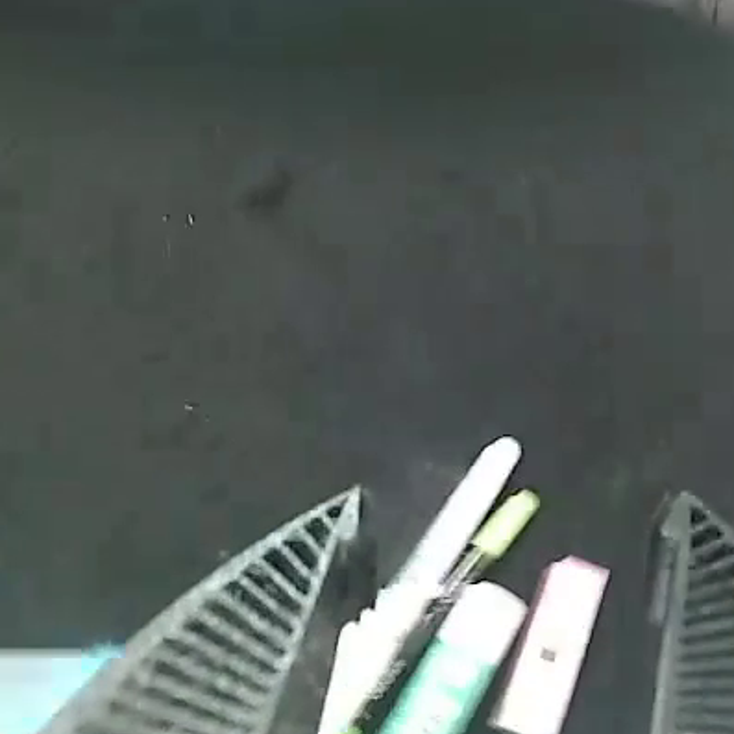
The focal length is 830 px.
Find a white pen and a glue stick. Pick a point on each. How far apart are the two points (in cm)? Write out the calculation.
White pen: pixel (459, 513), depth ≈ 30.3 cm
Glue stick: pixel (440, 701), depth ≈ 27.7 cm
Difference in the image plane ≈ 5.9 cm
Depth difference = 30.3 − 27.7 = 2.6 cm
Total distance = √(difference in the image plane² + depth difference²) = √(5.9² + 2.6²) = 6.4 cm
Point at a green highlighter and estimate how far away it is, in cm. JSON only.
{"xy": [503, 524], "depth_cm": 30.3}
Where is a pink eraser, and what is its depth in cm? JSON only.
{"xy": [553, 648], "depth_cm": 29.3}
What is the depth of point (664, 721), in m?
0.086
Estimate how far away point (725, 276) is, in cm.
35.4
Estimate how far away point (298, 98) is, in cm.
36.6
